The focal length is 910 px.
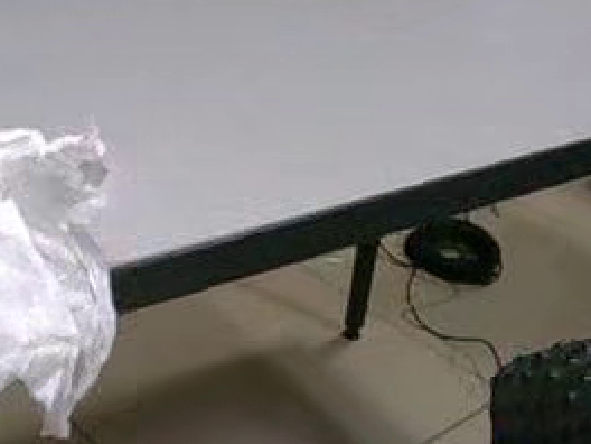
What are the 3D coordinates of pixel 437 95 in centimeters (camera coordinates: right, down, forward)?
(5.6, -5.1, 39.1)

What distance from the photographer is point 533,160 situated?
354mm

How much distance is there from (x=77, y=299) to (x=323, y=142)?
0.15 m

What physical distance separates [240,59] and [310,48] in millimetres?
38

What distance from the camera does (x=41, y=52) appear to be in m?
0.38

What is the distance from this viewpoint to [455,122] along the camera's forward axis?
0.37 m

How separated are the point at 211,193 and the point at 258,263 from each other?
28 mm

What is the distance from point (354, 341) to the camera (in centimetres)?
136.4

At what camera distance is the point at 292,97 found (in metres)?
0.37

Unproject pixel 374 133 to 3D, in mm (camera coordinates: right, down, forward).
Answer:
(28, -33, 351)

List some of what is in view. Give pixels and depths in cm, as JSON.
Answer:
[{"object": "crumpled tissue", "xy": [10, 263], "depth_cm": 20.5}]

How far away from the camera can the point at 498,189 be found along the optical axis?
347 millimetres

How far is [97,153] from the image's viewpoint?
255 mm

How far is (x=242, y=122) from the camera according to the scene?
34.5cm
